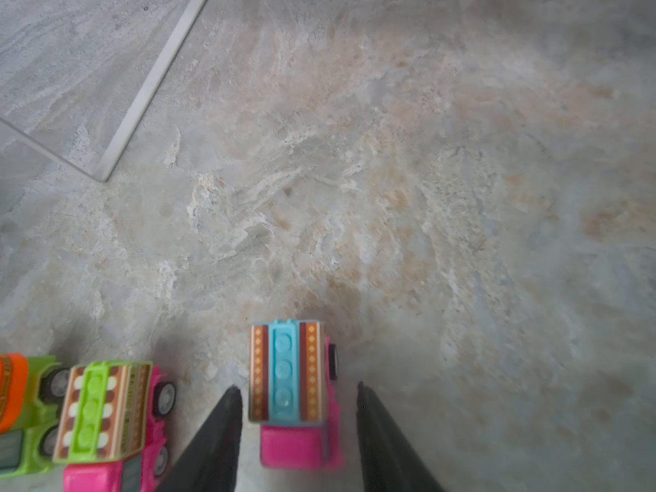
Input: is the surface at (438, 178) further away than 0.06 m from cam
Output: Yes
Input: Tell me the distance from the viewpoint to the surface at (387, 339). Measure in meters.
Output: 0.119
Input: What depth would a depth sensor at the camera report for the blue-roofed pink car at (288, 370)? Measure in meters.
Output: 0.087
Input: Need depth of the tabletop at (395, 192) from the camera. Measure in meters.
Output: 0.139
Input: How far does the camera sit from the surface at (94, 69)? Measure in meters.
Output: 0.191
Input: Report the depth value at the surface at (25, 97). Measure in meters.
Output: 0.192
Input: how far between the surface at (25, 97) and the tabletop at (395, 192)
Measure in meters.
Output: 0.289
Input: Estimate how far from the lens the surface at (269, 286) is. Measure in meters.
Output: 0.130
